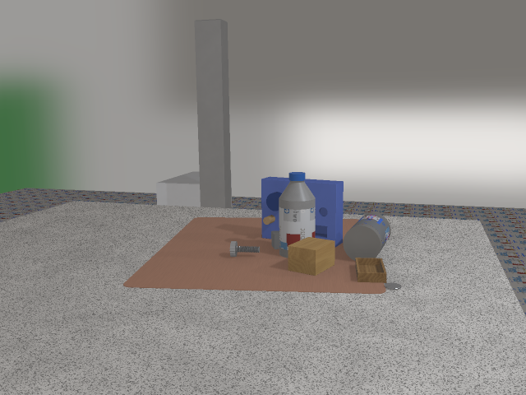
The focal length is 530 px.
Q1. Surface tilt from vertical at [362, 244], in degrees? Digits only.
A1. 0

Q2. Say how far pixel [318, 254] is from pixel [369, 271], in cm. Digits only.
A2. 9

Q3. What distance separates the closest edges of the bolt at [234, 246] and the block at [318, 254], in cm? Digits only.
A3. 8

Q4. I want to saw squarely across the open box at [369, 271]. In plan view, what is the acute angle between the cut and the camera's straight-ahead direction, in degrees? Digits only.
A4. 83

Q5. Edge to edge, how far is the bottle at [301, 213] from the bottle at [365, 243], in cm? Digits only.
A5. 6

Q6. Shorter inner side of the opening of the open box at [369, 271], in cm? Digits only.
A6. 4

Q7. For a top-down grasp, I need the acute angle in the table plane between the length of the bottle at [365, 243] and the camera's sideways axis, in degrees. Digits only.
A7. 68

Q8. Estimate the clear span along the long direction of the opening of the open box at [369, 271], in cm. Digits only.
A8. 8

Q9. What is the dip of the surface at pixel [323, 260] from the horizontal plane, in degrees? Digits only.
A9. 90

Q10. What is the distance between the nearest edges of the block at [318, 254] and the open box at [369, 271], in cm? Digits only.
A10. 4

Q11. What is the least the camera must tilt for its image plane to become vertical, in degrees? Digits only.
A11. 10

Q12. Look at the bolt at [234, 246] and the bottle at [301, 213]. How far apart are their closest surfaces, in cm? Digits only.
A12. 4

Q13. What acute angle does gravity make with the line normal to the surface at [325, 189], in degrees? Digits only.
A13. 90

